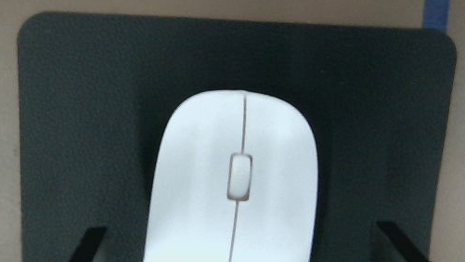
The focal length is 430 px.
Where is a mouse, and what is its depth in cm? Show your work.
Position in the image: (232, 211)
Edges: (152, 191), (314, 209)
Span in pixels = sqrt((314 - 152)**2 + (209 - 191)**2) = 163 px
True span ~ 5.7 cm
Depth = focal length * true span / span in pixels = 430 * 5.7 / 163 = 15.0 cm
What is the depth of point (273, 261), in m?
0.15
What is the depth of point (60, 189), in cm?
16.3
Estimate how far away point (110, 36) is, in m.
0.15
